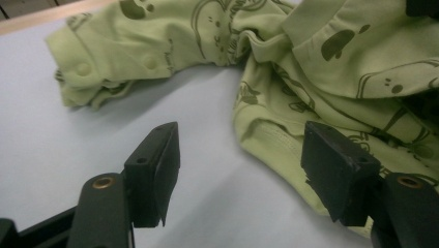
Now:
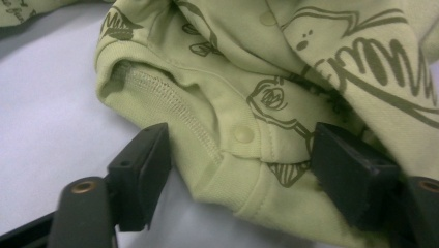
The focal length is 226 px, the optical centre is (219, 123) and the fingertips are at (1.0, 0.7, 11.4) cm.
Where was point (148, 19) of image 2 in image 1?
[260, 85]
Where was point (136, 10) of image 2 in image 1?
[254, 81]
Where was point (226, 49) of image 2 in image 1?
[321, 110]
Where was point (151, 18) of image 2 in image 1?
[261, 84]
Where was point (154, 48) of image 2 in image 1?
[268, 107]
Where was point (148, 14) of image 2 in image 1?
[259, 82]
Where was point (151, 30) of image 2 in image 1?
[265, 94]
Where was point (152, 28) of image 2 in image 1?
[265, 92]
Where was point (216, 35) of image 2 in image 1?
[314, 101]
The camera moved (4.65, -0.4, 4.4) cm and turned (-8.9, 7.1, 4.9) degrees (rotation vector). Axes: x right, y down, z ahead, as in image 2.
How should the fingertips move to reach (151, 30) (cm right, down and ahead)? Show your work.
Match in image 1: (265, 94)
Lens distortion: small
With the camera's turn undone = (265, 94) rotated by (8.9, -7.1, -4.9) degrees = (233, 55)
Parallax in x = 233 - 151 = 82 px
Pixels from centre = 233 - 219 = 14 px
Depth = (focal length * move right - pixels from centre * move ahead) / parallax = (226 * 4.65 - 14 * 4.4) / 82 = (1050.9 - 61.6) / 82 = 989.3 / 82 = 12.1 cm
Right of the camera = (x - centre x) * depth / focal length = (151 - 219) * 12.1 / 226 = -3.6 cm
Down from the camera = (y - centre y) * depth / focal length = (30 - 123) * 12.1 / 226 = -5.0 cm
Offset = (right, down, depth) - fingertips = (-3.6, -5.0, 12.1) - (1.0, 0.7, 11.4) = (-4.6, -5.7, 0.7) cm
Would closing now pinch that exact spot? no
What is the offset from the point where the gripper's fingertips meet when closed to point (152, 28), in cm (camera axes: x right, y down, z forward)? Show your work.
Match in image 1: (265, 92)
Lens distortion: small
With the camera's turn undone = (265, 92) rotated by (8.9, -7.1, -4.9) degrees = (233, 53)
Parallax in x = 233 - 152 = 81 px
Pixels from centre = 233 - 219 = 14 px
Depth = (focal length * move right - pixels from centre * move ahead) / parallax = (226 * 4.65 - 14 * 4.4) / 81 = (1050.9 - 61.6) / 81 = 989.3 / 81 = 12.2 cm
Right of the camera = (x - centre x) * depth / focal length = (152 - 219) * 12.2 / 226 = -3.6 cm
Down from the camera = (y - centre y) * depth / focal length = (28 - 123) * 12.2 / 226 = -5.1 cm
Offset = (right, down, depth) - fingertips = (-3.6, -5.1, 12.2) - (1.0, 0.7, 11.4) = (-4.6, -5.8, 0.8) cm
Would closing now pinch that exact spot? no
